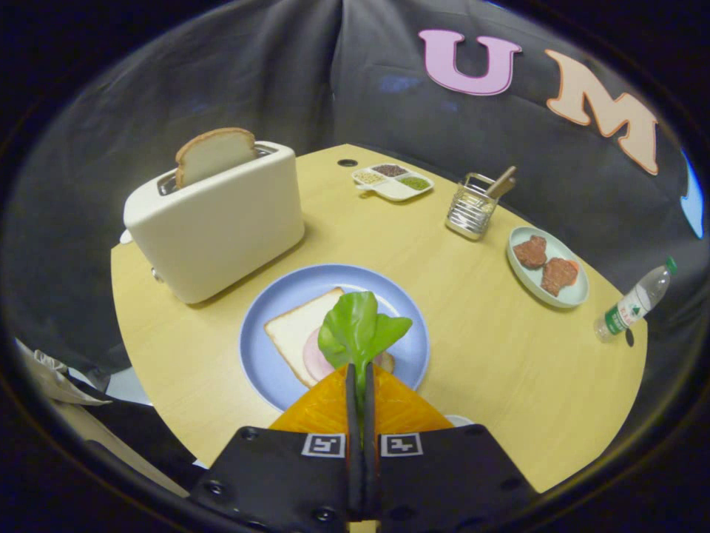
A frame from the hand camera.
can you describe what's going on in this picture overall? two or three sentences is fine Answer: a black gripper with orange parts is holding a green leaf over a blue plate with a slice of bread and a pink round slice on it. the plate is on a light wooden table along with a white toaster, a divided dish, a small wire basket, a dish of brown meat-like pieces and a plastic bottle. behind the table there's dark fabric with big letters on it.
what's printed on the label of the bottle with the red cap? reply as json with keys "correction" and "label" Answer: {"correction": "the bottle's cap is green, not red", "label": "green and white, but the text is too small to read"}
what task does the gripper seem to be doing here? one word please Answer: sandwich-making
From this vantage point, how far off is the bread at <295, 333>, in cm? Answer: 24.5 cm
